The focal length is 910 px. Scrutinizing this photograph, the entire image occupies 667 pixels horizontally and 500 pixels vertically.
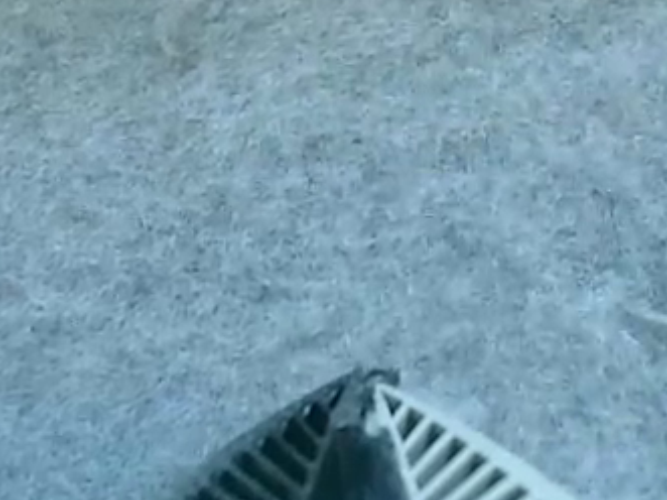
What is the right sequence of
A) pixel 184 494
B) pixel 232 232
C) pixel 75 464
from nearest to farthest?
pixel 184 494 < pixel 75 464 < pixel 232 232

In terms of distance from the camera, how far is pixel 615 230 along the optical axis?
8.39 inches

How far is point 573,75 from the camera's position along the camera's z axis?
0.24 meters

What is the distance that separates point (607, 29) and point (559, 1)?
0.02 m

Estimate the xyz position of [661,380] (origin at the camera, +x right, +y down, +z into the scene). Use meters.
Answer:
(0.072, 0.029, 0.195)

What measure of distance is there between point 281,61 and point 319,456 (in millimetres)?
162

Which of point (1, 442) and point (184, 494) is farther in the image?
point (1, 442)

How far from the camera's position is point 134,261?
235mm

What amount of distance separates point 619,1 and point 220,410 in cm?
15.2

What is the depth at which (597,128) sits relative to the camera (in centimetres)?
22.7

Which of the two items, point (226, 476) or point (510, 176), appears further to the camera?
point (510, 176)

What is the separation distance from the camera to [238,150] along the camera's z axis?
0.802 ft

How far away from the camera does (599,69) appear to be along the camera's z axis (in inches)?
9.26

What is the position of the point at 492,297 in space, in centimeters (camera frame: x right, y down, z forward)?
(3.7, 1.1, 21.1)

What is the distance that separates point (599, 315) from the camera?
0.20m

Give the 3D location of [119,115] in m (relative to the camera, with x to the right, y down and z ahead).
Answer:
(-0.059, -0.037, 0.258)

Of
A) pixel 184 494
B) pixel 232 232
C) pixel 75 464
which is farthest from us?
pixel 232 232

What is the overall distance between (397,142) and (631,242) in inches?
2.57

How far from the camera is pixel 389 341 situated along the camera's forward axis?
0.21m

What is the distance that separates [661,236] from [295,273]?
0.09 metres

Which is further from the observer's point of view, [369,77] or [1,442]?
[369,77]

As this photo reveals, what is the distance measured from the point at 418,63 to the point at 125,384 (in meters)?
0.11

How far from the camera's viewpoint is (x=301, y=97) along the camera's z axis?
0.25m
